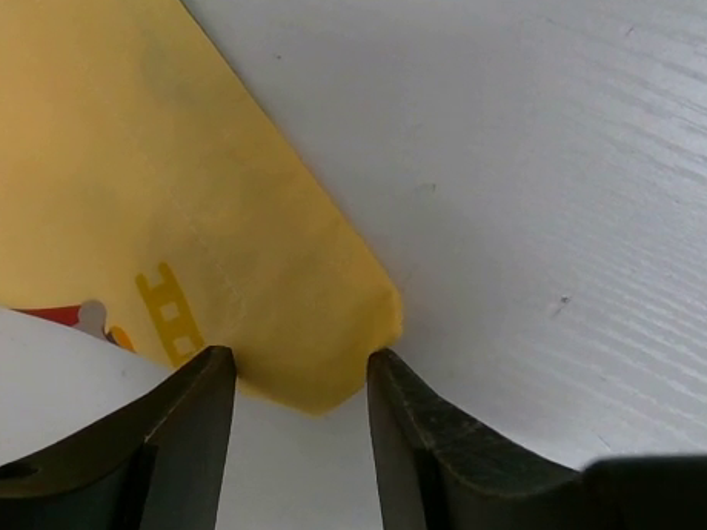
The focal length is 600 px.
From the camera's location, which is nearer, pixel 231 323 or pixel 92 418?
pixel 231 323

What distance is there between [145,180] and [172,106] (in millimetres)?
20

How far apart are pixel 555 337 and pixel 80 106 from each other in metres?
0.13

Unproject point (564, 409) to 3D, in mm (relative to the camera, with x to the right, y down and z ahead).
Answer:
(48, 33, 137)

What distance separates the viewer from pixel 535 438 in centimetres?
14.0

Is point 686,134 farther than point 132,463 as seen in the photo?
Yes

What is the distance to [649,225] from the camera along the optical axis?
0.410 ft

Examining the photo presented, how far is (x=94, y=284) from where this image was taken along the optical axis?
0.16 meters

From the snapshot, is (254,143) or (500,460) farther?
(254,143)

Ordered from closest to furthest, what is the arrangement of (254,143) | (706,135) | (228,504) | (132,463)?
(132,463) → (706,135) → (254,143) → (228,504)

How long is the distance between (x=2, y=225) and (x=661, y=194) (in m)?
0.16

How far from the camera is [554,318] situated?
0.439 ft

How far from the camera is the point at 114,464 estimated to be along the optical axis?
0.240 ft

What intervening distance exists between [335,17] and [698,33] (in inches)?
2.79

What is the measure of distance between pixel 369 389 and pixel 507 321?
0.114ft

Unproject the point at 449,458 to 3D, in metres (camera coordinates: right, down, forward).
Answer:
(0.012, 0.025, 0.078)

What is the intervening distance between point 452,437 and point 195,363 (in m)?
0.06

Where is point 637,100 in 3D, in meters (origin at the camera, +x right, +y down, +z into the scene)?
(0.055, -0.032, 0.121)

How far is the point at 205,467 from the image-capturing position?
0.11 m

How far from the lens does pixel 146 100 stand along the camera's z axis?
145 mm

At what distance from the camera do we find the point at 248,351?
0.15 meters

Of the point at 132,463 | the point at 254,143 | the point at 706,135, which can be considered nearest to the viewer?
the point at 132,463

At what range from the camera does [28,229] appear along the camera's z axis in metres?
0.16
